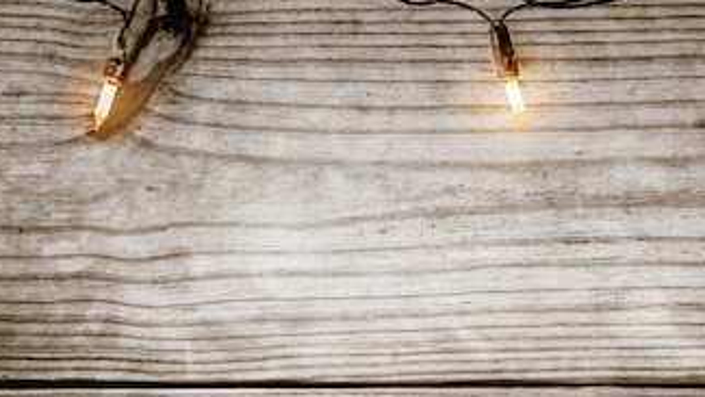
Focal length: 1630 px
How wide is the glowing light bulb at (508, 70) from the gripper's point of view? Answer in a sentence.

Measured across, the glowing light bulb at (508, 70) comes to 9 mm.

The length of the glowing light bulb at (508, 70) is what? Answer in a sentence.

Taking its longest dimension, the glowing light bulb at (508, 70) measures about 41 mm.

